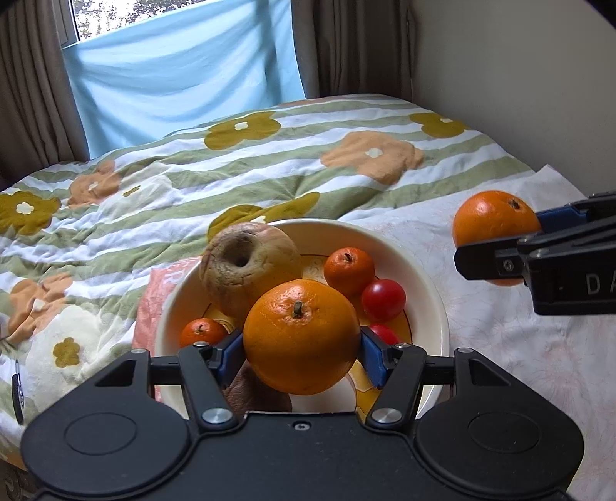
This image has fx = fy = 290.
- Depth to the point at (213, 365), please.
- 10.0 centimetres
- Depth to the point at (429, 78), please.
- 105.1 centimetres
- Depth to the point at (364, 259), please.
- 21.5 centimetres
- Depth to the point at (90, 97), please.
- 91.1 centimetres
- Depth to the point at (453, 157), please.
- 69.7 centimetres
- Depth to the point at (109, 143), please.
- 111.8 centimetres
